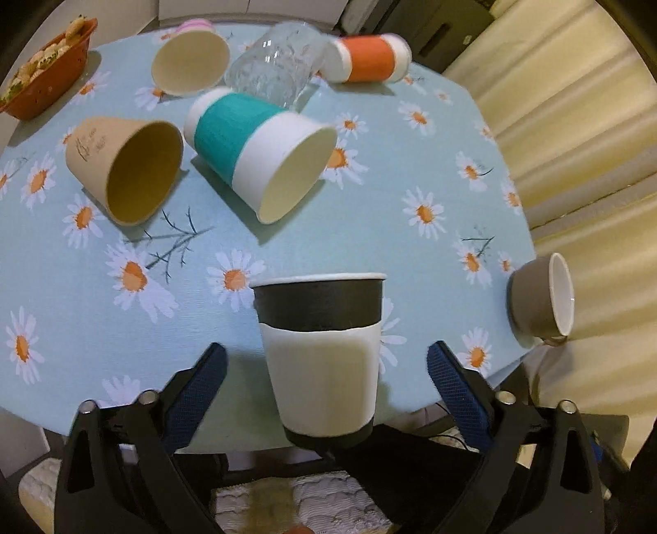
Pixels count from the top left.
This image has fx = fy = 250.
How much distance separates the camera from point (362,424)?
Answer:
approx. 0.115 m
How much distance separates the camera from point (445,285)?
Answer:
approx. 0.220 m
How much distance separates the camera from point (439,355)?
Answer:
approx. 0.096 m
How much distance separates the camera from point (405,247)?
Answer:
approx. 0.212 m
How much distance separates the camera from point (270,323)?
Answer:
approx. 0.113 m
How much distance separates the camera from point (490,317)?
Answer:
approx. 0.236 m
